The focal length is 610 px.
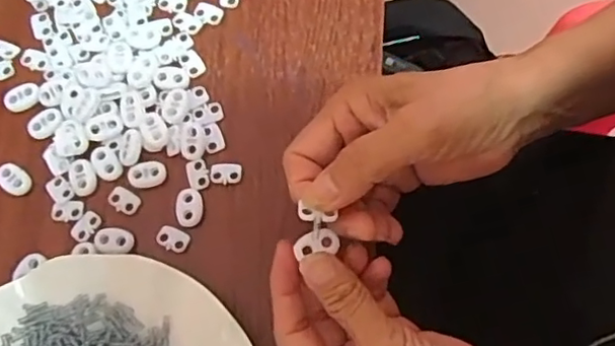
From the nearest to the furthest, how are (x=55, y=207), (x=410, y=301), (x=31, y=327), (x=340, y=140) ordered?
(x=340, y=140), (x=31, y=327), (x=55, y=207), (x=410, y=301)

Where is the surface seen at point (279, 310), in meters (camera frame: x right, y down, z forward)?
(-0.014, 0.067, 0.294)

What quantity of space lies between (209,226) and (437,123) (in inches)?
6.24

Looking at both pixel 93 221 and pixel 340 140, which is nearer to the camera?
pixel 340 140

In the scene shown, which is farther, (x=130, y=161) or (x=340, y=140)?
(x=130, y=161)

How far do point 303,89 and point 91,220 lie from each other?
15.1 cm

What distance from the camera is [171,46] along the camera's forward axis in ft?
1.291

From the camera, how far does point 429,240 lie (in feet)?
1.397

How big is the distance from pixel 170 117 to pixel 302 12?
0.361ft

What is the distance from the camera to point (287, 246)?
301 millimetres

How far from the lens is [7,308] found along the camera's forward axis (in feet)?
1.112

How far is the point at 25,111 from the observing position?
389 millimetres

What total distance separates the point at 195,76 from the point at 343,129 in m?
0.132

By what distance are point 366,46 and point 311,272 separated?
16.9 centimetres

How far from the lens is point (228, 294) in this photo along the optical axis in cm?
35.0

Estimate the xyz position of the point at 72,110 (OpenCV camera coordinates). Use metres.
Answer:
(-0.144, -0.038, 0.379)

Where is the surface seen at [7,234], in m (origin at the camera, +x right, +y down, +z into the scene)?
(-0.182, 0.038, 0.373)

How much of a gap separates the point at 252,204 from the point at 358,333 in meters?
0.121

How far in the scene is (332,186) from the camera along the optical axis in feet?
0.910

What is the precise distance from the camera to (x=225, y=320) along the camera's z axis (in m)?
0.328

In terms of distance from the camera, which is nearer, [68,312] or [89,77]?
[68,312]

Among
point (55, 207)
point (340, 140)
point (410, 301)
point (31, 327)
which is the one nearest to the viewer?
point (340, 140)

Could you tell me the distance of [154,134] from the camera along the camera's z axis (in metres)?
0.370
